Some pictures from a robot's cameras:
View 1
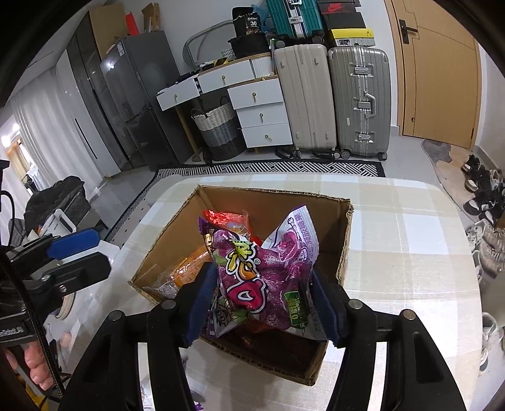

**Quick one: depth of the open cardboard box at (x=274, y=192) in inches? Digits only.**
8.7

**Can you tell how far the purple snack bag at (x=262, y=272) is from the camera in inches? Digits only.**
4.7

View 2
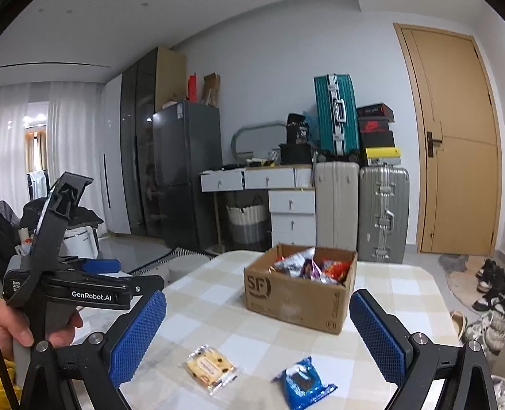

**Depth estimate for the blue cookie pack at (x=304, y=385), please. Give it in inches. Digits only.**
8.9

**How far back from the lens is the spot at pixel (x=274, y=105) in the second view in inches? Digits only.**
91.7

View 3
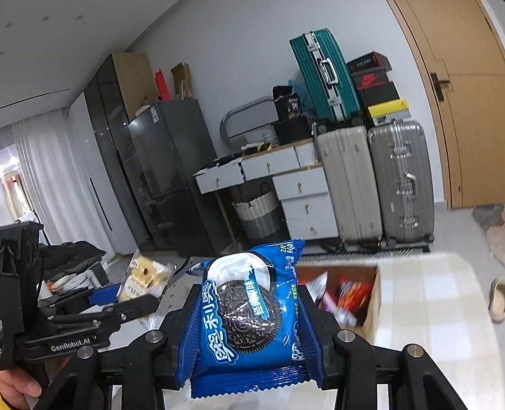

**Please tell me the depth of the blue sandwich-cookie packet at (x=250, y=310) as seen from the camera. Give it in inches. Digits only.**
3.8

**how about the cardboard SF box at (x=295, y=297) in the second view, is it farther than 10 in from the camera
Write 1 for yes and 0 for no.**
1

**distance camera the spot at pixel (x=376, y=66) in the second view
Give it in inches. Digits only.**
69.2

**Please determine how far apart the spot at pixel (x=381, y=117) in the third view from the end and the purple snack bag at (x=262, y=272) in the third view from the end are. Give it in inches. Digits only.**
55.3

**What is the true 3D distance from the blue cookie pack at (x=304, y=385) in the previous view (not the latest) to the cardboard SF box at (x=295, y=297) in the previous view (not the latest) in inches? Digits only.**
7.2

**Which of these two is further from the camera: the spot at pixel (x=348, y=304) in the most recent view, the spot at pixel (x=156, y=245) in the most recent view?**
spot at pixel (x=156, y=245) in the most recent view

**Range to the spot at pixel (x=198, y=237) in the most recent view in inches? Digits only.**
95.9

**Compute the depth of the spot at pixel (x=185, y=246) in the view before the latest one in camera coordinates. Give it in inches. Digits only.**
99.2

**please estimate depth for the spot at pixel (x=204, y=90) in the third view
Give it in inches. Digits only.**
96.3

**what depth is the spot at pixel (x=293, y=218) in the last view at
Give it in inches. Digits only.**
73.9

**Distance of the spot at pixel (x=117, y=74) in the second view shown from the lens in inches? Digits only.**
115.0

